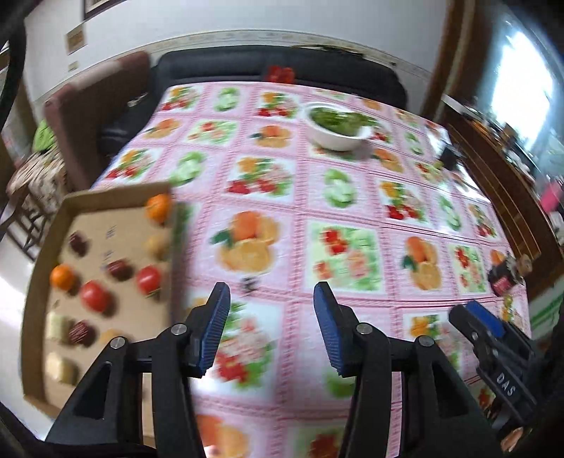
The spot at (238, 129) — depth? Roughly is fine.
Measured from the camera, the spot at (238, 129) is 41 cm away.
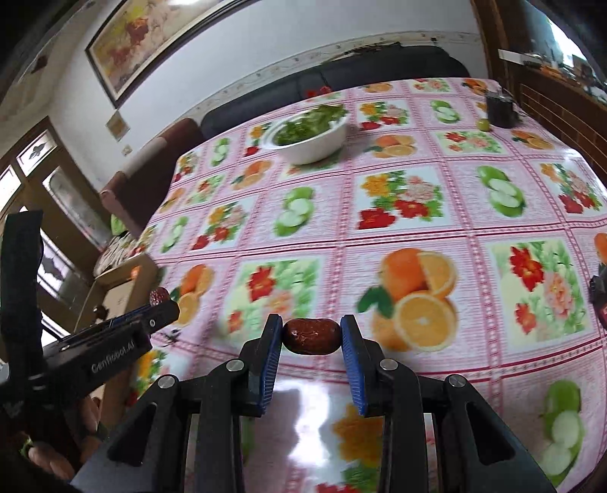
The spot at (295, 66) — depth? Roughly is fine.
Measured from the camera, the spot at (295, 66) is 117 cm away.
